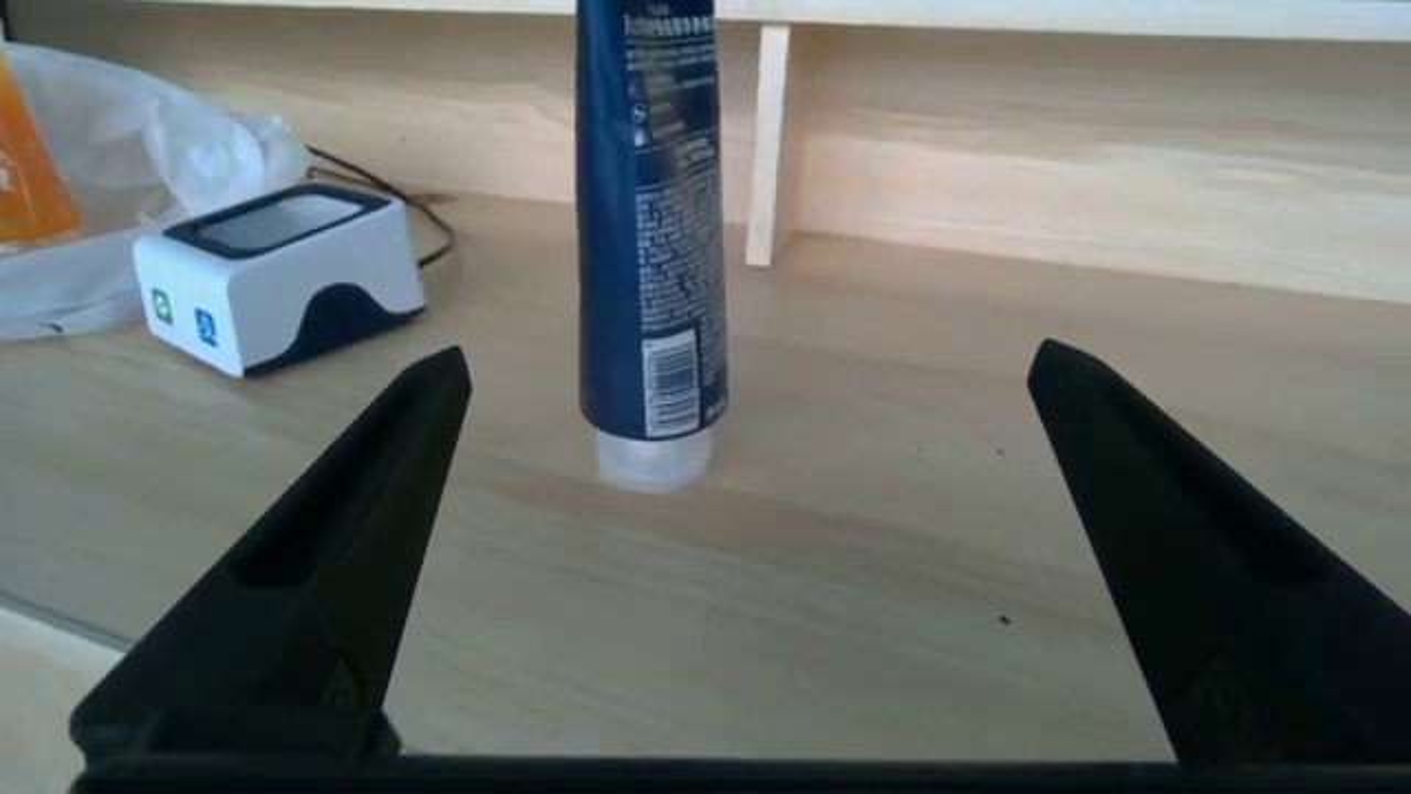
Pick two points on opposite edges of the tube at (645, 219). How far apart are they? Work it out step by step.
Real span ≈ 4.7 cm
Opposite edges: (578, 221), (722, 218)
Span in the image = sqrt((722 - 578)^2 + (221 - 218)^2) = 144 px
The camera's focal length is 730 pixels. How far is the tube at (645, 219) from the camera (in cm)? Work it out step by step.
Distance = focal length * real span / span in the image = 730 * 4.7 / 144 = 23.8 cm
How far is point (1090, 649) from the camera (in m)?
0.217
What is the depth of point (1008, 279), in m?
0.482
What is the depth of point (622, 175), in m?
0.212
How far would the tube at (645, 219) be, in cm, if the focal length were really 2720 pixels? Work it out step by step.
Distance = focal length * real span / span in the image = 2720 * 4.7 / 144 = 88.8 cm
